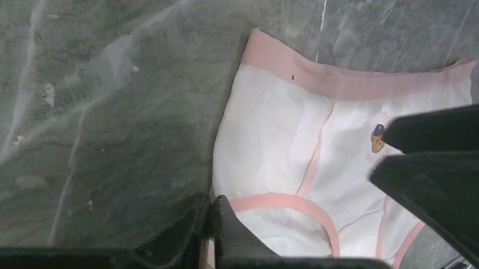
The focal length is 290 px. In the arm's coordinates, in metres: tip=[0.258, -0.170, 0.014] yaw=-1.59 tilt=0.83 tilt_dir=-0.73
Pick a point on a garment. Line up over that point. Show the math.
Garment: pixel (300, 145)
Going straight down, the gripper lands at: (208, 196)
Offset right in the image ≈ 0.065 m
Offset up in the image ≈ 0.019 m
Image right, in the arm's axes = (cos(yaw), sin(yaw)) = (cos(-1.59), sin(-1.59)) = (-0.019, -1.000)
Image up, in the arm's axes = (-sin(yaw), cos(yaw)) = (1.000, -0.019)
Move = offset right · image right + offset up · image up = 0.065 · (-0.019, -1.000) + 0.019 · (1.000, -0.019) = (0.018, -0.065) m
New position = tip + move = (0.258, -0.170) + (0.018, -0.065) = (0.276, -0.235) m
Length of the move = √(0.018² + (-0.065)²) = 0.067 m
Lined up already (within 0.02 m)? 0.067 ≥ 0.02, so no
